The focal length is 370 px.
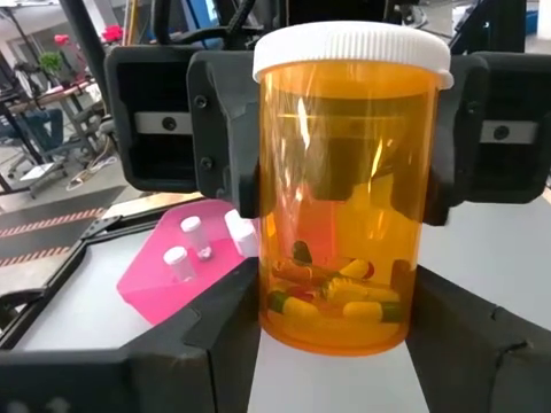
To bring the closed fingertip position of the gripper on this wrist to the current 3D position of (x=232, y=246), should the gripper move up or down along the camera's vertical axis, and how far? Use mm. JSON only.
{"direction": "down", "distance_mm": 38}

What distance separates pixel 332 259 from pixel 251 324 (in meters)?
0.024

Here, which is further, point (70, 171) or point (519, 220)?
point (70, 171)

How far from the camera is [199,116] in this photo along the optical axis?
5.61 inches

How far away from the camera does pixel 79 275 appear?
606 mm

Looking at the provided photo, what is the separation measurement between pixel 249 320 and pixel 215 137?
0.271 feet

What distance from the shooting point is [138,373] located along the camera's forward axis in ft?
0.126

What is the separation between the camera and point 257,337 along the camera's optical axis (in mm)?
93

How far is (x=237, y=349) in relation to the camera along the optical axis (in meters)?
0.074

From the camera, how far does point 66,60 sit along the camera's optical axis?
4276 millimetres

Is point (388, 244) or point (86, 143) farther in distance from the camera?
point (86, 143)

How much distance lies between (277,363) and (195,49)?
29.7cm

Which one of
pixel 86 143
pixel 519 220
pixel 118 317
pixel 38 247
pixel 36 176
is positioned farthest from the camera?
pixel 86 143

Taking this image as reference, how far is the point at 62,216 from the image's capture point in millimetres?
3199

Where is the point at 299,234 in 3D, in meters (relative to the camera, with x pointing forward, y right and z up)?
(0.083, 0.005, -0.006)

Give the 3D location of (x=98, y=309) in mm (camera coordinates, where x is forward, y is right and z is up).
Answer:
(515, -240, -140)

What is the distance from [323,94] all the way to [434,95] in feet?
0.087

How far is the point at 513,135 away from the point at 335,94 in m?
0.111

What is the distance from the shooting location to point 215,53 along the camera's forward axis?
0.136m

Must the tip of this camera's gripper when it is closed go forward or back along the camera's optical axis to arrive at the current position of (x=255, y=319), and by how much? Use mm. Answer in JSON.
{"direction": "back", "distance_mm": 20}

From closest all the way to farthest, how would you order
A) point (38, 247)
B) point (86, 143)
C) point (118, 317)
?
point (118, 317) → point (38, 247) → point (86, 143)

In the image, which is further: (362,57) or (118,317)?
(118,317)

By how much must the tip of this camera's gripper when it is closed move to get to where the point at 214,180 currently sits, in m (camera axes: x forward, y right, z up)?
(0.045, -0.041, 0.031)

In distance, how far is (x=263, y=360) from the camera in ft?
1.185

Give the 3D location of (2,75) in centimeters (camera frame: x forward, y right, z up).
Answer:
(350.7, -247.0, 119.4)

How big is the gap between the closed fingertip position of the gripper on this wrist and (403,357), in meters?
0.258

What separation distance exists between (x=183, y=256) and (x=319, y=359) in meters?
0.207
